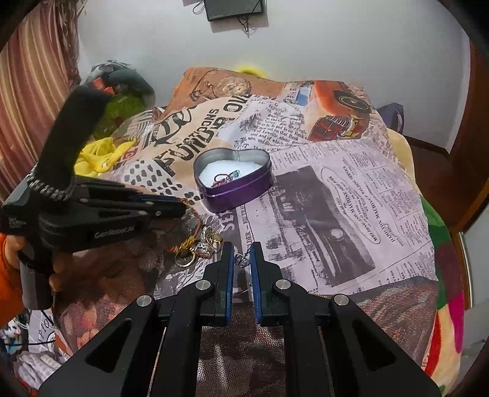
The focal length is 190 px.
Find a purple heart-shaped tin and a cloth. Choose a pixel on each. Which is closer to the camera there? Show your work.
Purple heart-shaped tin: at (223, 197), depth ≈ 20.0 cm
Cloth: at (99, 154), depth ≈ 53.3 cm
Depths: 20.0 < 53.3
Answer: purple heart-shaped tin
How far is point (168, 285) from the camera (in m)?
0.143
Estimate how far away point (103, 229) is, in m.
0.092
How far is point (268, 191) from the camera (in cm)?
22.7
